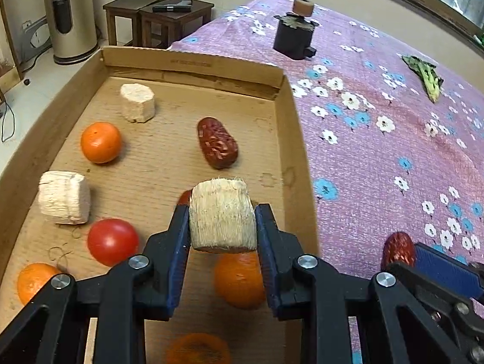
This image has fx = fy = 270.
Question: Suppose the left side of the image were blacked out. Would the green vegetable at <422, 68> be hidden?
Answer: no

Question: Compared with the small date at <219, 147>, does the green vegetable at <422, 68> need the focus ring turned more toward minimum focus?
Answer: no

Question: Assuming they are the same real size, which would fill less of this camera's frame, the tomato at <112, 238> or the green vegetable at <422, 68>?
Answer: the green vegetable

Question: Someone behind the camera is looking at the tomato at <112, 238>. Which way should they turn their head to see the green vegetable at <422, 68>, right or left?
Answer: right

